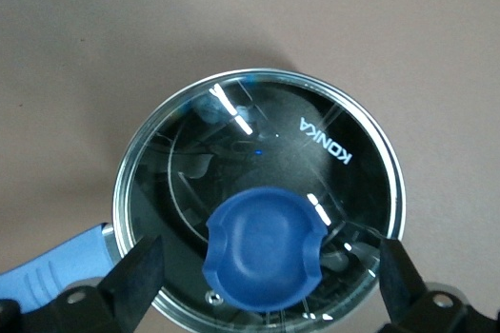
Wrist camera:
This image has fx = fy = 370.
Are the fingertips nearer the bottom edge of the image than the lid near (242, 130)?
Yes.
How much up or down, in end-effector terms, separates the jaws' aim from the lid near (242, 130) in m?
Up by 0.05 metres.
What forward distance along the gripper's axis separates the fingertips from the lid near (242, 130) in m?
0.08 metres.
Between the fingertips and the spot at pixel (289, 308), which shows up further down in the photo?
The spot at pixel (289, 308).
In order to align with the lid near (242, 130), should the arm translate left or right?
Left.
